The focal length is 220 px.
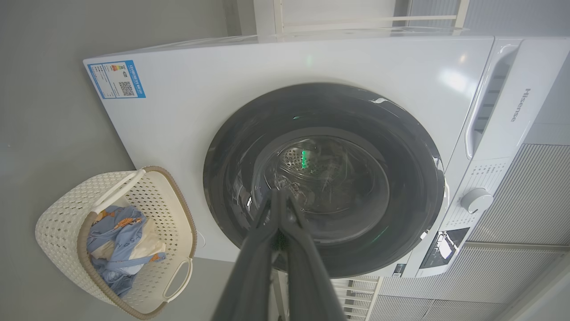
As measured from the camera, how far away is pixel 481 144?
0.376 m

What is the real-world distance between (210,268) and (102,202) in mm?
739

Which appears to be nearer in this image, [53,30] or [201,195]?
[53,30]

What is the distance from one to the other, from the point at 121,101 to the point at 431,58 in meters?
0.537

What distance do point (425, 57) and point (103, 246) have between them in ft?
2.062

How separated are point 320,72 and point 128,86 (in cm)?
34.2

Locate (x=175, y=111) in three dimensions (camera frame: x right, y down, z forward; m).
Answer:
(-0.202, -0.083, 0.405)

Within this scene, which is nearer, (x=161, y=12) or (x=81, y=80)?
(x=81, y=80)

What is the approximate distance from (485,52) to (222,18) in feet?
2.641

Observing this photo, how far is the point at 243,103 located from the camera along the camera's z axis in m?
0.379

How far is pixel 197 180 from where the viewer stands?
0.493 metres

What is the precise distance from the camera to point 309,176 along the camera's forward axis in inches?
20.15

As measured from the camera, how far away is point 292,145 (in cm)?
46.1

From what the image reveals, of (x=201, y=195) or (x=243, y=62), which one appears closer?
(x=243, y=62)

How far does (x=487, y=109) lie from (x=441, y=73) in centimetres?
10.7

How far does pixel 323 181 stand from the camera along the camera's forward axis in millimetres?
513

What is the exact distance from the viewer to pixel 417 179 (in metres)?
0.396

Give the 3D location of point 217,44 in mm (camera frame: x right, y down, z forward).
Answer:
(-108, -179, 351)

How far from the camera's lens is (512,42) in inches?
11.41

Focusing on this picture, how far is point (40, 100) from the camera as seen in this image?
330 millimetres

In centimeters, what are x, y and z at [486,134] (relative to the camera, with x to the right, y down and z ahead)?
(34.9, -3.7, 36.6)
